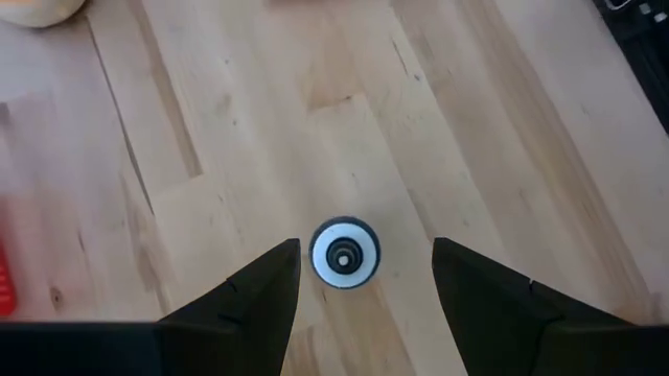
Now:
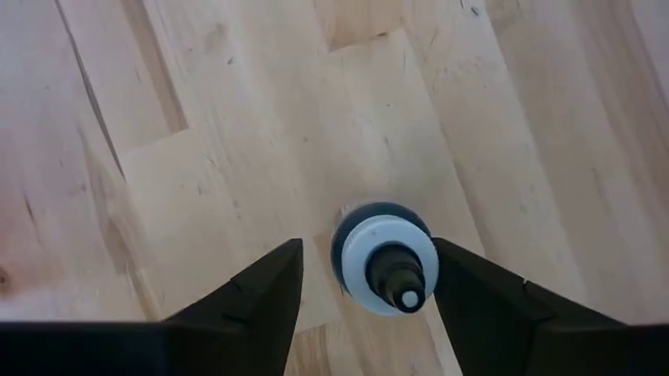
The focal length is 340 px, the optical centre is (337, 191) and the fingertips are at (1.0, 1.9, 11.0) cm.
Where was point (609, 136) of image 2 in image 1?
[528, 163]
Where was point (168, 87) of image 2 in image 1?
[189, 144]
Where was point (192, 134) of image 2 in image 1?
[206, 178]
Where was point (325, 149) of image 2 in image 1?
[306, 185]
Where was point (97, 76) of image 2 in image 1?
[136, 140]
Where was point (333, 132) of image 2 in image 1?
[313, 172]
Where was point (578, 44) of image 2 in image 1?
[497, 97]
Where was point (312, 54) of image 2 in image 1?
[295, 116]
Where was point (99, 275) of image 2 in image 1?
[132, 292]
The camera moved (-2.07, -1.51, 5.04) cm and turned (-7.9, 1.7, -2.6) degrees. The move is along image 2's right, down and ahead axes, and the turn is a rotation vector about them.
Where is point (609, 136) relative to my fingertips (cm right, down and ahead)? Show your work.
Same point in image 1: (528, 163)
Lens distortion: small
Corrected for the turn = (528, 163) rotated by (7.9, -1.7, 2.6) degrees = (521, 124)
Shift in x = 521 - 609 = -88 px
Pixels from centre = 521 - 337 = 184 px
Depth = (focal length × move right - pixels from centre × move ahead) / shift = (340 × (-2.07) - 184 × 5.04) / (-88) = (-703.8 - 927.36) / (-88) = -1631.16 / (-88) = 18.5 cm
Right of the camera ≈ 15.1 cm
Down from the camera ≈ -3.0 cm
Offset = (right, down, depth) - fingertips = (15.1, -3.0, 18.5) - (1.0, 1.9, 11.0) = (14.1, -4.9, 7.5) cm
Would closing now pinch that exact spot? no
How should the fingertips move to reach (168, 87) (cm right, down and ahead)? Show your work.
Same point in image 1: (189, 144)
Lens distortion: small
Corrected for the turn = (189, 144) rotated by (7.9, -1.7, 2.6) degrees = (175, 87)
Shift in x = 175 - 168 = 7 px, too small to triangulate
Depth by eye ≈ 18.3 cm
Right of the camera = (x - centre x) × depth / focal length = (168 - 337) × 18.3 / 340 = -9.1 cm
Down from the camera = (y - centre y) × depth / focal length = (87 - 191) × 18.3 / 340 = -5.6 cm
Offset = (right, down, depth) - fingertips = (-9.1, -5.6, 18.3) - (1.0, 1.9, 11.0) = (-10.1, -7.5, 7.3) cm
Would closing now pinch that exact spot? no
